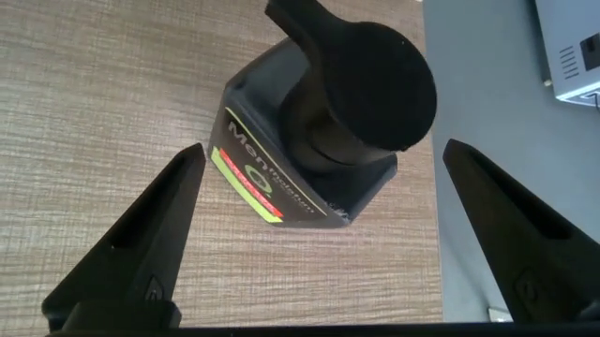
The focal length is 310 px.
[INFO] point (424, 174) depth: 25.7 centimeters
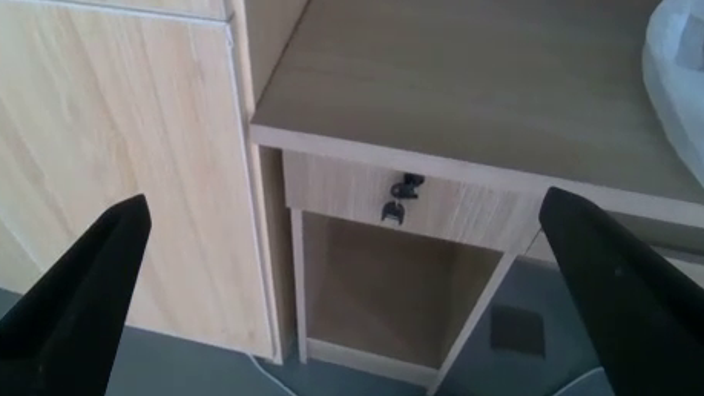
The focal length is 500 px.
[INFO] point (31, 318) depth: 8.3 centimeters
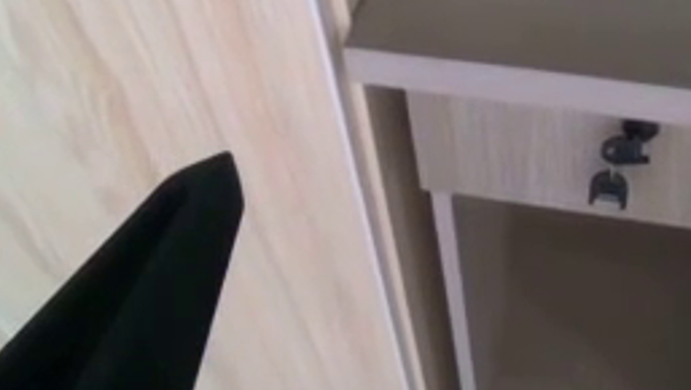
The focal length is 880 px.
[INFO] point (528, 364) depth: 93.9 centimeters
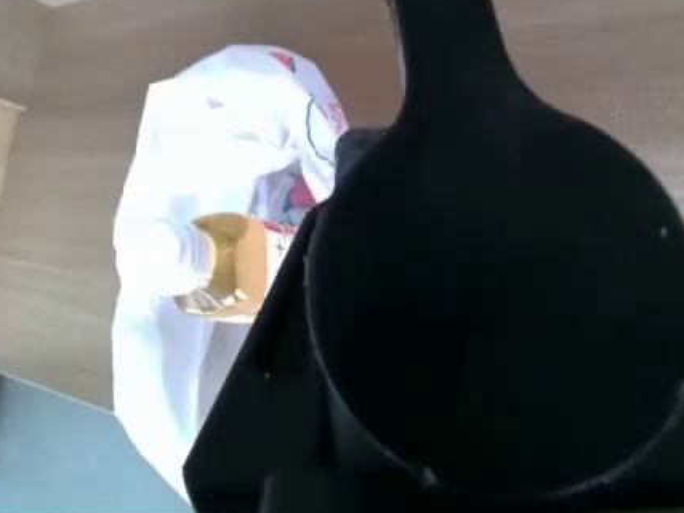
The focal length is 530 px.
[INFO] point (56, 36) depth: 72.2 centimeters
